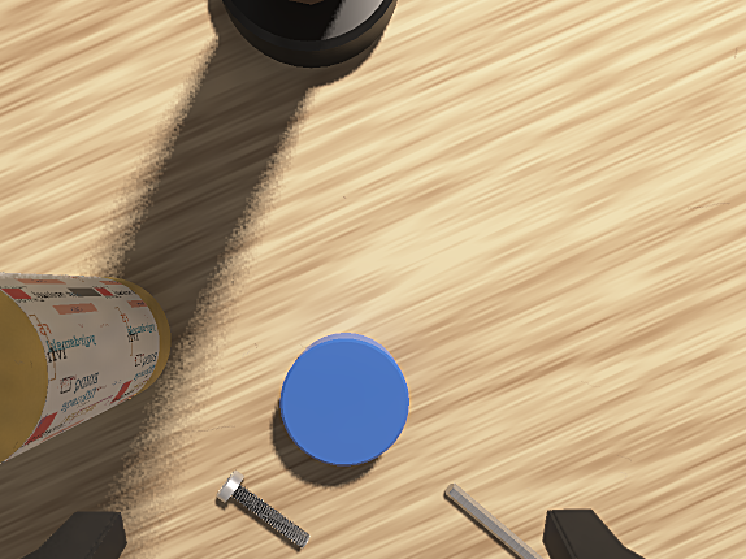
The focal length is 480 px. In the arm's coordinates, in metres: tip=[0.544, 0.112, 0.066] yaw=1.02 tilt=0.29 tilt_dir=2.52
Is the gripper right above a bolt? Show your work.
Bolt: at (261, 508)
Going straight down, the gripper lands at: (343, 410)
Error right in the image: about -0.041 m
Error up in the image: about -0.054 m
Image right, in the arm's axes = (cos(yaw), sin(yaw)) = (cos(1.02), sin(1.02)) = (0.523, 0.852)
Image up, in the arm's axes = (-sin(yaw), cos(yaw)) = (-0.852, 0.523)
Move = error right * image right + error up * image up = -0.041 * (0.523, 0.852) + (-0.054) * (-0.852, 0.523) = (0.025, -0.063) m
Target = tip + move = (0.544, 0.112) + (0.025, -0.063) = (0.569, 0.049) m
Length of the move = sqrt(0.025^2 + (-0.063)^2) = 0.068 m
Lined up (within 0.02 m)? 0.068 >= 0.02, so no
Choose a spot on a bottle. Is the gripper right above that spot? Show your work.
Bottle: at (43, 359)
Going straight down, the gripper lands at: (343, 410)
Error right in the image: about -0.088 m
Error up in the image: about 0.034 m
Image right, in the arm's axes = (cos(yaw), sin(yaw)) = (cos(1.02), sin(1.02)) = (0.523, 0.852)
Image up, in the arm's axes = (-sin(yaw), cos(yaw)) = (-0.852, 0.523)
Move = error right * image right + error up * image up = -0.088 * (0.523, 0.852) + 0.034 * (-0.852, 0.523) = (-0.075, -0.057) m
Target = tip + move = (0.544, 0.112) + (-0.075, -0.057) = (0.469, 0.055) m
Length of the move = sqrt((-0.075)^2 + (-0.057)^2) = 0.094 m
Lined up (within 0.02 m)? 0.094 >= 0.02, so no
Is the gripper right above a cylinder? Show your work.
Cylinder: at (345, 399)
Going straight down, the gripper lands at: (343, 410)
Error right in the image: about 0.001 m
Error up in the image: about 0.004 m
Image right, in the arm's axes = (cos(yaw), sin(yaw)) = (cos(1.02), sin(1.02)) = (0.523, 0.852)
Image up, in the arm's axes = (-sin(yaw), cos(yaw)) = (-0.852, 0.523)
Move = error right * image right + error up * image up = 0.001 * (0.523, 0.852) + 0.004 * (-0.852, 0.523) = (-0.003, 0.003) m
Target = tip + move = (0.544, 0.112) + (-0.003, 0.003) = (0.541, 0.115) m
Length of the move = sqrt((-0.003)^2 + 0.003^2) = 0.004 m
Lined up (within 0.02 m)? 0.004 < 0.02, so yes
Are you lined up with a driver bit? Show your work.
Driver bit: at (503, 533)
Going straight down, the gripper lands at: (343, 410)
Error right in the image: about 0.083 m
Error up in the image: about -0.071 m
Image right, in the arm's axes = (cos(yaw), sin(yaw)) = (cos(1.02), sin(1.02)) = (0.523, 0.852)
Image up, in the arm's axes = (-sin(yaw), cos(yaw)) = (-0.852, 0.523)
Move = error right * image right + error up * image up = 0.083 * (0.523, 0.852) + (-0.071) * (-0.852, 0.523) = (0.104, 0.034) m
Target = tip + move = (0.544, 0.112) + (0.104, 0.034) = (0.648, 0.146) m
Length of the move = sqrt(0.104^2 + 0.034^2) = 0.109 m
Lined up (within 0.02 m)? 0.109 >= 0.02, so no
